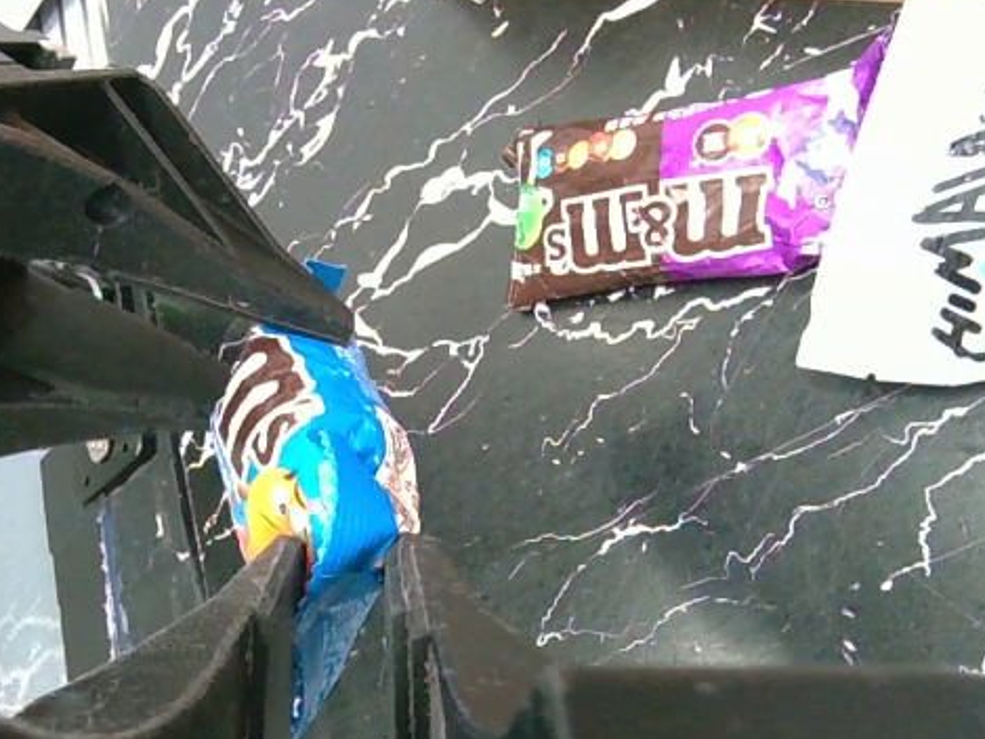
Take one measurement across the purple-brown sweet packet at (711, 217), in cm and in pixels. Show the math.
Real span ~ 4.9 cm
Edge pixels: (682, 111), (727, 275)
Span in pixels = sqrt((727 - 682)**2 + (275 - 111)**2) = 170 px
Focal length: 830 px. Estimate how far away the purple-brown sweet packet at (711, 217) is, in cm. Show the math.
Depth = focal length * real span / span in pixels = 830 * 4.9 / 170 = 23.9 cm
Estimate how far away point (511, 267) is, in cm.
28.4
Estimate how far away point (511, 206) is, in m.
0.30
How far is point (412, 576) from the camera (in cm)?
11.7
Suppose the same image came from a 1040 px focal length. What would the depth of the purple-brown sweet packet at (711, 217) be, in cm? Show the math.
Depth = focal length * real span / span in pixels = 1040 * 4.9 / 170 = 30.0 cm
